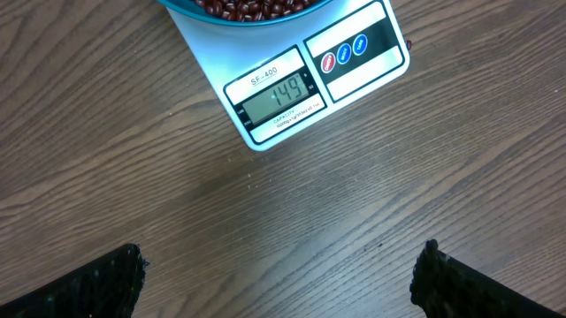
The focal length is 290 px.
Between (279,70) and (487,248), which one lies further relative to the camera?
(487,248)

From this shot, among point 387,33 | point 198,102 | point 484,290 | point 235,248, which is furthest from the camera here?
point 235,248

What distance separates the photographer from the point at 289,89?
233 mm

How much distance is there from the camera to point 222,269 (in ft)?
0.914

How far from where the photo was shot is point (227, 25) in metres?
0.186

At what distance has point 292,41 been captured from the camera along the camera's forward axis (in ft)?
0.733

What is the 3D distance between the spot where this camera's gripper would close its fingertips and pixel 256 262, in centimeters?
19.7

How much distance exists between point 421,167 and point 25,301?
0.907ft

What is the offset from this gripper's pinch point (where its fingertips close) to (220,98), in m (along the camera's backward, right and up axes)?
(-0.136, -0.051, 0.083)

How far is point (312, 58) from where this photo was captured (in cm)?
22.8

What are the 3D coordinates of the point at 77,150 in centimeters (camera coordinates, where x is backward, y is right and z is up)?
(-25.5, -18.6, 0.8)

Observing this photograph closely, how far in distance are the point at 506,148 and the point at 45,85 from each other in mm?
417

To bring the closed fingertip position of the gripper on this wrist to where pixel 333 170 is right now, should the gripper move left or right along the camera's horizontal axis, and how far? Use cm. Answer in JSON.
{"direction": "right", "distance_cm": 4.6}

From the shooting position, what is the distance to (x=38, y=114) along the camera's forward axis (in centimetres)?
24.9

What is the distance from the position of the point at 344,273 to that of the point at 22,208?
310 millimetres

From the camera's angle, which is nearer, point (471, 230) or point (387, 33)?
point (387, 33)

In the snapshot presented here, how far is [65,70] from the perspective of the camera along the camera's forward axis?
0.798 ft

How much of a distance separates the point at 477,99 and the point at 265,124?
0.192 metres

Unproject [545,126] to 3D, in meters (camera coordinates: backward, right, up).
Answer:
(-0.263, 0.241, 0.031)

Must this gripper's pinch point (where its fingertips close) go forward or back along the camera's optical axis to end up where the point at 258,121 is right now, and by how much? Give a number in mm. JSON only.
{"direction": "forward", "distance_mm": 143}

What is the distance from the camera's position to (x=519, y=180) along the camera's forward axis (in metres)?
0.271

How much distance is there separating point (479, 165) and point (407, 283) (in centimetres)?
13.4

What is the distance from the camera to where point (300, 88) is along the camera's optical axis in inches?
9.21

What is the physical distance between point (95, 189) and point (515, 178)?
39.3 cm

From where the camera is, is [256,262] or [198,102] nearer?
[198,102]

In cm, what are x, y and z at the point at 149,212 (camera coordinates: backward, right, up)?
(-26.7, -12.6, -4.9)

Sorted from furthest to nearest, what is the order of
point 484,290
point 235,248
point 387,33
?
1. point 235,248
2. point 387,33
3. point 484,290
